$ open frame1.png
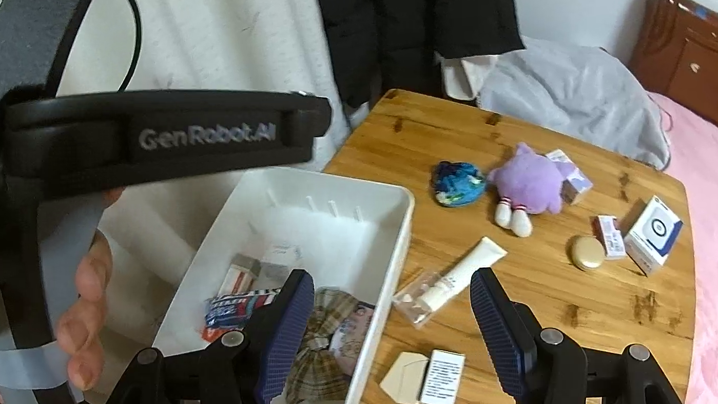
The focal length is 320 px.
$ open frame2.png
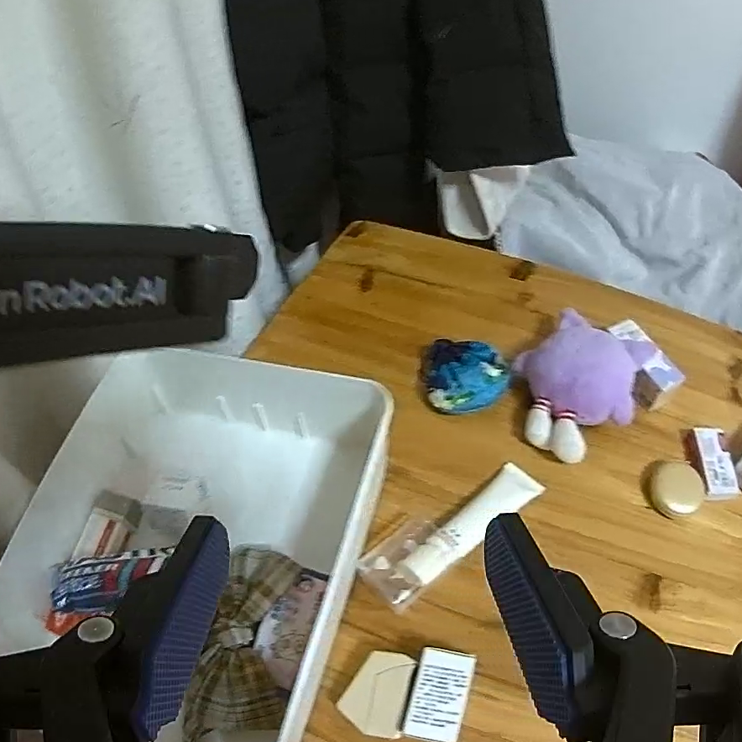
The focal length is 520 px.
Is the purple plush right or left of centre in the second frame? Right.
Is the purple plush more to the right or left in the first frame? Right.
